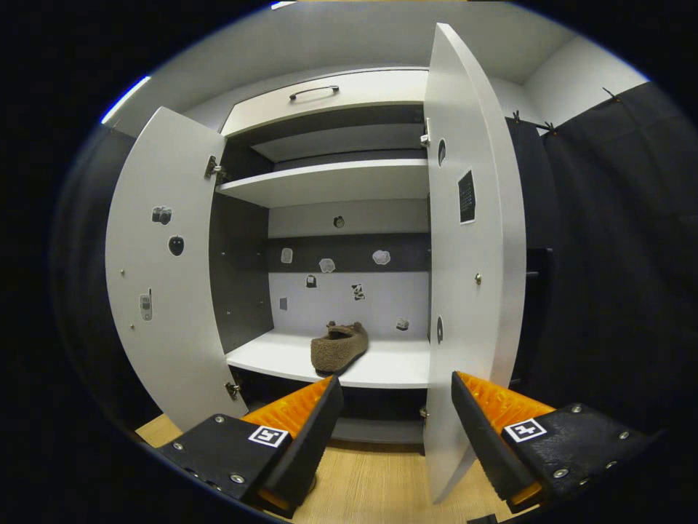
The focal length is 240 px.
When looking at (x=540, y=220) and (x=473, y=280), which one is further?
(x=540, y=220)

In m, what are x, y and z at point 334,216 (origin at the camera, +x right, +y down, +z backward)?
(-0.049, -0.157, -0.698)

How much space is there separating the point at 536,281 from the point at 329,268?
80.0 cm

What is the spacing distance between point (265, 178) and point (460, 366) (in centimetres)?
51.9

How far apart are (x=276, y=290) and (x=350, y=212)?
37.2cm

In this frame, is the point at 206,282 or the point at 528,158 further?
the point at 528,158

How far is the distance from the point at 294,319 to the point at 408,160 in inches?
24.41

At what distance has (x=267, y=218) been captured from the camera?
28.76 inches

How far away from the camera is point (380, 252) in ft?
2.194

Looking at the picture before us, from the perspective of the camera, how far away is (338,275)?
0.696 metres

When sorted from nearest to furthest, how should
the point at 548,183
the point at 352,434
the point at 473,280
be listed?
1. the point at 473,280
2. the point at 352,434
3. the point at 548,183

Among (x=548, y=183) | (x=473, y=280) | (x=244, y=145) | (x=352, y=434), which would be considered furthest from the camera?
(x=548, y=183)

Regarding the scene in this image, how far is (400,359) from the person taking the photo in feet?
1.608

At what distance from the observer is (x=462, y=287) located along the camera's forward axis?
6.91 inches

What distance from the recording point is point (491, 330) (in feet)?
0.361

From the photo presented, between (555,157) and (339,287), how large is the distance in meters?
1.198

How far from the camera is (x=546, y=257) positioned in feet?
2.231

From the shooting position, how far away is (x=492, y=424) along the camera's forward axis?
0.210 feet

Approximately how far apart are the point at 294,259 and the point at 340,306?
0.219m

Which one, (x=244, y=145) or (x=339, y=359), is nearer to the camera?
(x=339, y=359)

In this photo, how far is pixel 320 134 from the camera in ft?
1.785

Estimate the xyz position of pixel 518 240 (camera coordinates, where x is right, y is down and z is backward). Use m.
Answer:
(0.088, -0.014, -0.098)

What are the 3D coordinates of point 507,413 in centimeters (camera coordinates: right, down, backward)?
(7.1, 8.4, -6.8)
